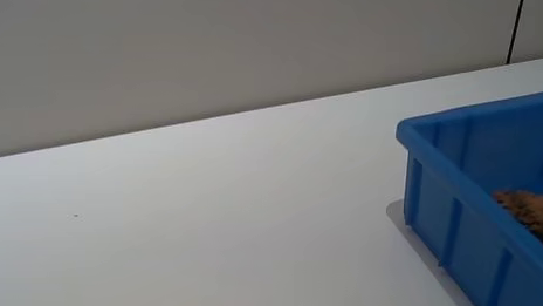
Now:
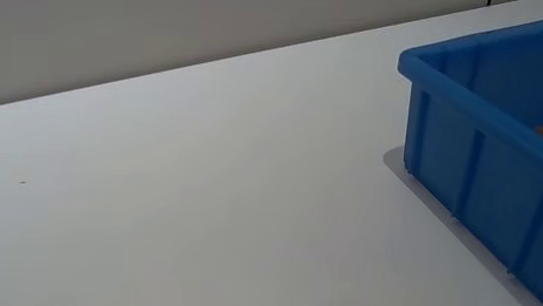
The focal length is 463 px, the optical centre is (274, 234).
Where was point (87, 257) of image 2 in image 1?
[123, 282]
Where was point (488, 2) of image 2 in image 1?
[507, 61]
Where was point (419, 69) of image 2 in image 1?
[413, 139]
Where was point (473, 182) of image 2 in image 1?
[455, 238]
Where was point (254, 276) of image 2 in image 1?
out of view
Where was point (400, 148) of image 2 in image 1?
[401, 201]
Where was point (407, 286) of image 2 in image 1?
out of view
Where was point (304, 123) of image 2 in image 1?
[320, 173]
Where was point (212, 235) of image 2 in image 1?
[229, 270]
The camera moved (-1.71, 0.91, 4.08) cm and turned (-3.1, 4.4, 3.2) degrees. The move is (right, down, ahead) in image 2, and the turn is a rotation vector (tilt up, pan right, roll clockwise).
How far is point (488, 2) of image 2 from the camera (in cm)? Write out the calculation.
In image 1: (507, 61)
Lens distortion: small
Without the rotation = (507, 61) rotated by (3.1, -4.4, -3.2) degrees = (458, 27)
Disparity in x = 458 − 488 = -30 px
Pixels from centre = 458 − 274 = 184 px
Depth = (focal length × move right − pixels from centre × move ahead) ÷ disparity = (463 × (-1.71) − 184 × 4.08) ÷ (-30) = (-791.73 − 750.72) ÷ (-30) = -1542.45 ÷ (-30) = 51.4 cm
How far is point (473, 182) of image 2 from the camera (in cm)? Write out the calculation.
In image 1: (455, 238)
Lens distortion: small
Without the rotation = (455, 238) rotated by (3.1, -4.4, -3.2) degrees = (415, 204)
Disparity in x = 415 − 473 = -58 px
Pixels from centre = 415 − 274 = 141 px
Depth = (focal length × move right − pixels from centre × move ahead) ÷ disparity = (463 × (-1.71) − 141 × 4.08) ÷ (-58) = (-791.73 − 575.28) ÷ (-58) = -1367.01 ÷ (-58) = 23.6 cm
